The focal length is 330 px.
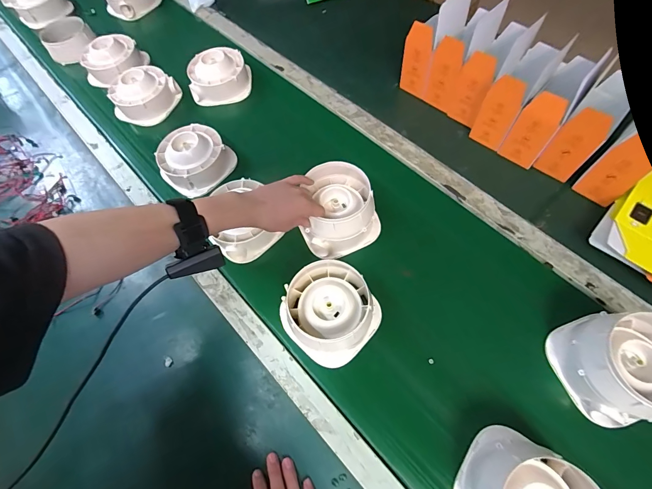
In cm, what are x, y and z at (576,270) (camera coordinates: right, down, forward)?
(40.1, 4.1, 52.6)

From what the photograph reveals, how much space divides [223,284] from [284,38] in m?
0.676

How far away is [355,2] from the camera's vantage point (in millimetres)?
874

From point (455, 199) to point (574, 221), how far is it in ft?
0.645

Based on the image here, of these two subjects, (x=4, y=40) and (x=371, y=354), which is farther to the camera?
(x=4, y=40)

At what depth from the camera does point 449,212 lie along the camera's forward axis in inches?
23.86

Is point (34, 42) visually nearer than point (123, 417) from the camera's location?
No

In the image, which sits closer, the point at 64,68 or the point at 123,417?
the point at 123,417

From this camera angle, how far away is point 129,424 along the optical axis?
497 millimetres

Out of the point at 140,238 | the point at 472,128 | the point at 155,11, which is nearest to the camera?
the point at 140,238

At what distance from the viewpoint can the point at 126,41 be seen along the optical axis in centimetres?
79.1

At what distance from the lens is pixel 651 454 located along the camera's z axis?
1.419 feet

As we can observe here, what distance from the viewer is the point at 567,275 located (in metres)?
0.527

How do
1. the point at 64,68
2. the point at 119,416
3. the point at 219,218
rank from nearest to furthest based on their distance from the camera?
the point at 219,218 < the point at 119,416 < the point at 64,68

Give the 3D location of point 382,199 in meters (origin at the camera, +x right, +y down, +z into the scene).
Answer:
(0.111, -0.088, 0.643)

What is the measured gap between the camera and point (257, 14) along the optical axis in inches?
35.95

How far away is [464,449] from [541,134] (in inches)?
19.81

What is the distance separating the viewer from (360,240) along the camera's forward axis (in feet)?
1.891

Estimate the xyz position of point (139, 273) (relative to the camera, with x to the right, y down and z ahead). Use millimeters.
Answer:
(-326, 51, 575)

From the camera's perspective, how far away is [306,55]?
807mm

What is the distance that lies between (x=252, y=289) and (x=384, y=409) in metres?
0.355

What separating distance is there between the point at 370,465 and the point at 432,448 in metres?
0.085

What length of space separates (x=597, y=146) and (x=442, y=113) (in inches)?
10.76
